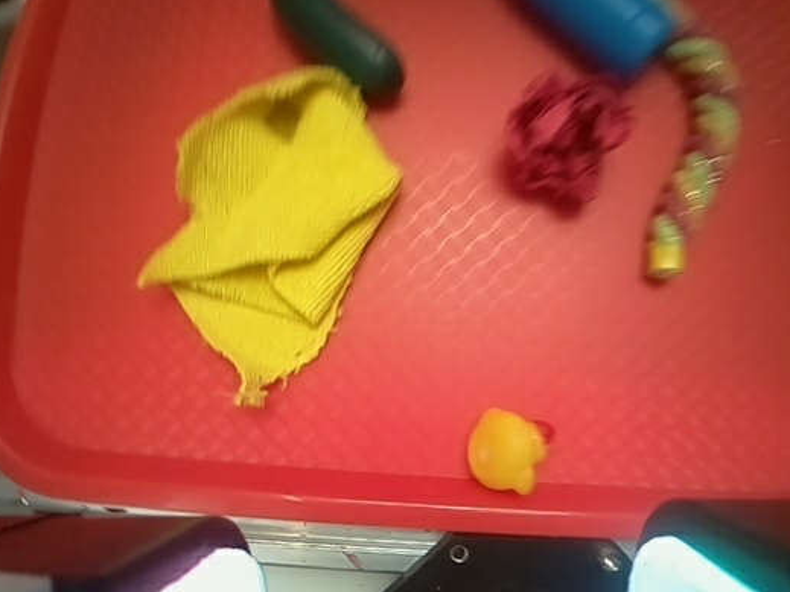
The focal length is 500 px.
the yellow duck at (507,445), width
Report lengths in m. 0.029 m.
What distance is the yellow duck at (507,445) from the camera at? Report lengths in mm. 193 mm.
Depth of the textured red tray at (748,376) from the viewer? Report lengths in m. 0.216 m.
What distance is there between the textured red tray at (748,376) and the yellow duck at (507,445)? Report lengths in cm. 11.7 cm.
